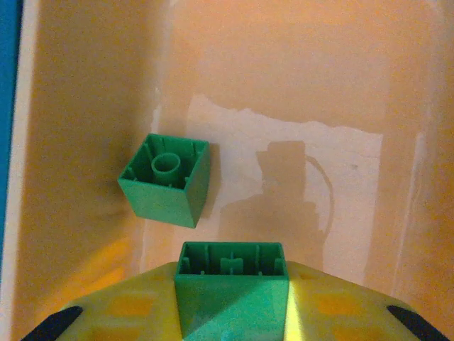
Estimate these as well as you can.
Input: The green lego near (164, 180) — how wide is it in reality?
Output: 0.039 metres
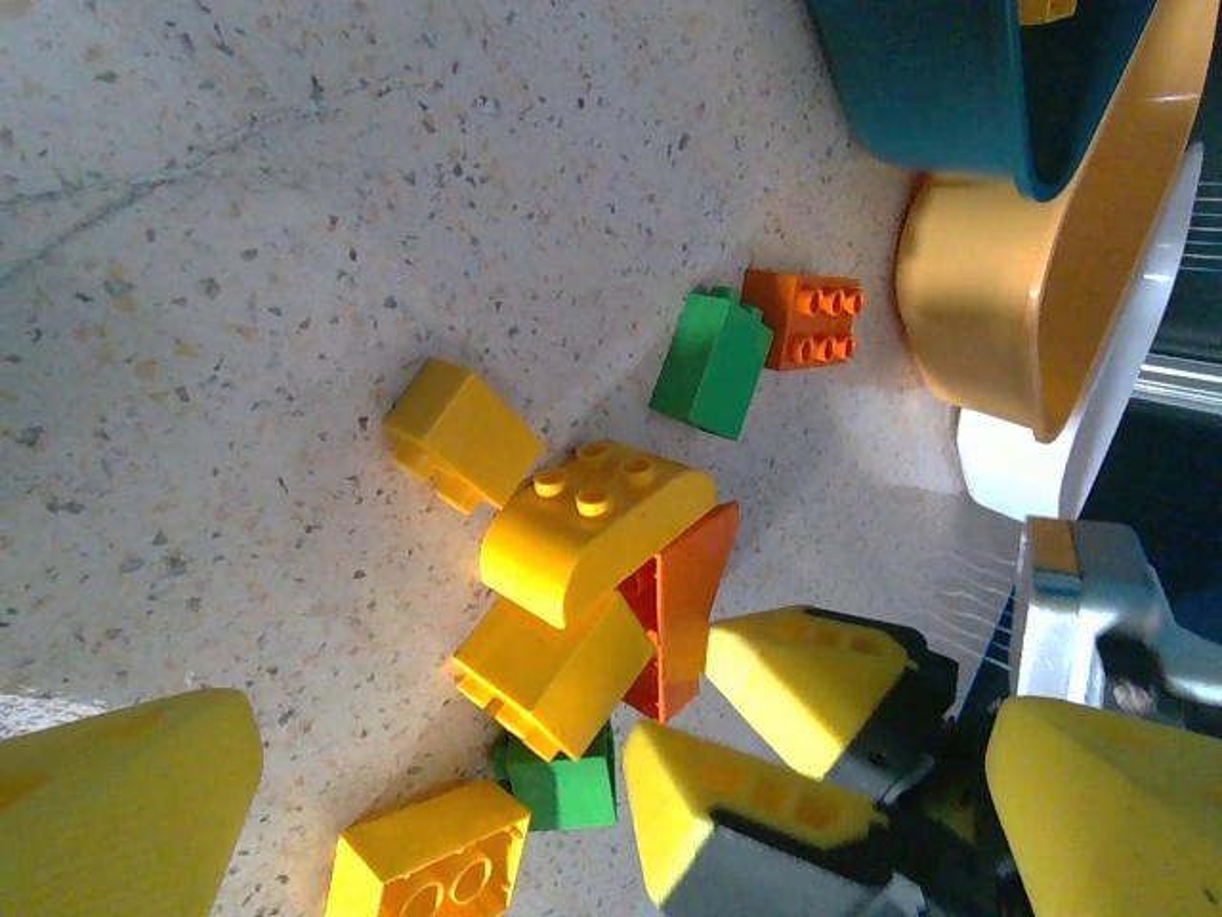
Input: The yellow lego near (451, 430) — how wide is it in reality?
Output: 0.033 metres
